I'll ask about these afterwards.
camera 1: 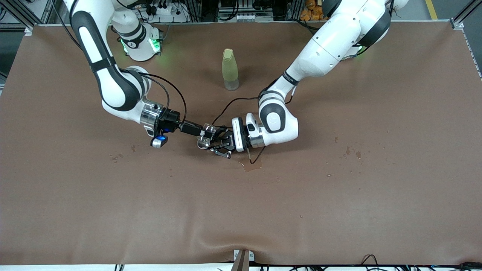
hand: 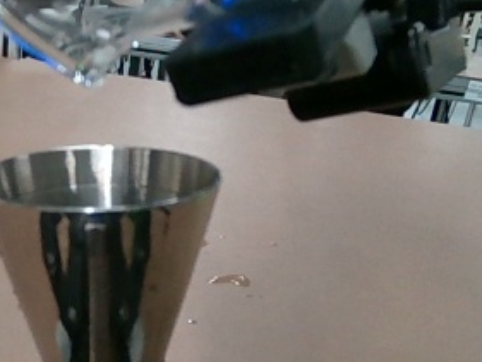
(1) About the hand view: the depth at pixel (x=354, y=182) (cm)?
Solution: ~80.8 cm
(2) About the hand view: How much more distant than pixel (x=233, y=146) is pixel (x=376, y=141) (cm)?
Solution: ~13.7 cm
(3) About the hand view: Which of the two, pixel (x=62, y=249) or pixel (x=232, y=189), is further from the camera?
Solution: Pixel (x=232, y=189)
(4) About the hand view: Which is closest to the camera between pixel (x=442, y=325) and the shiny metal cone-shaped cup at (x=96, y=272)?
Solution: The shiny metal cone-shaped cup at (x=96, y=272)
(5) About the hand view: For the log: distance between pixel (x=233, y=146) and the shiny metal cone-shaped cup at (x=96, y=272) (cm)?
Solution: ~76.8 cm
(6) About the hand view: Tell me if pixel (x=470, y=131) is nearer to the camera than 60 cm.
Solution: No
